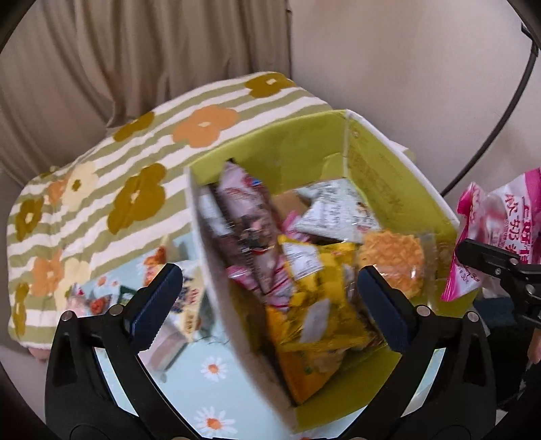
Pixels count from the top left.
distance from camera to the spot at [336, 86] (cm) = 85.9
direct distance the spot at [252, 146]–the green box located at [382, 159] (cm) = 17.8
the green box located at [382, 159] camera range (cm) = 24.8
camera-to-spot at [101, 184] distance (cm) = 69.6
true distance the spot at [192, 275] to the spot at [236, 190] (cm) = 12.3
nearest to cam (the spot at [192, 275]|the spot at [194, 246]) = spot at [192, 275]
